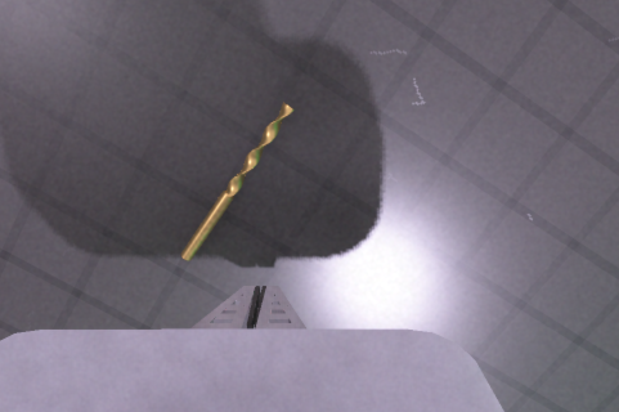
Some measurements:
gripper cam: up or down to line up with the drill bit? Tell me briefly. Up in the wrist-cam view.
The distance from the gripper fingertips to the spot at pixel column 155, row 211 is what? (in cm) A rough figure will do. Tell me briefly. 5 cm.
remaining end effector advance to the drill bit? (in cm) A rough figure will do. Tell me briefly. Approximately 1 cm.
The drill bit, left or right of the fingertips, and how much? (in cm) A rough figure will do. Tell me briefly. 1 cm left or so.
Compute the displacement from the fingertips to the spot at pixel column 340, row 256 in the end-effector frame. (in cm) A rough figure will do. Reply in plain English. 3 cm right, 1 cm up and 1 cm forward, relative to the hand.
